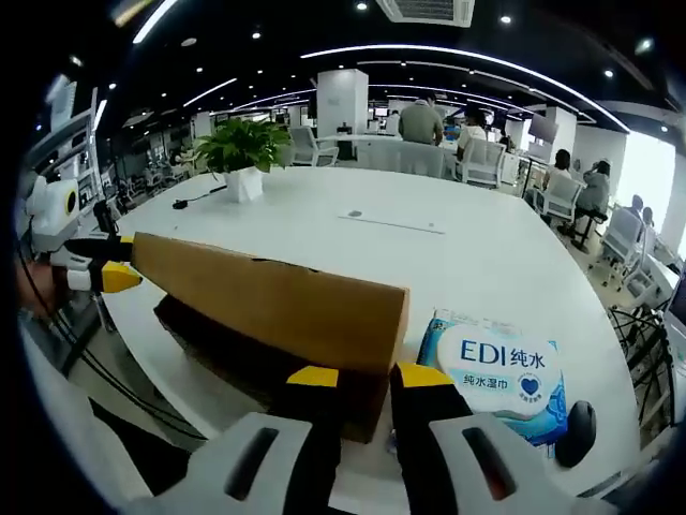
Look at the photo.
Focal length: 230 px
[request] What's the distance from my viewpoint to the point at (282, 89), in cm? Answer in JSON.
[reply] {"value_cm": 493.7}
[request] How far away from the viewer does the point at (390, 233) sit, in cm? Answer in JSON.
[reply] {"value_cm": 53.9}
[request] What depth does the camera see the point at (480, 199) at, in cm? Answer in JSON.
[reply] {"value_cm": 80.8}
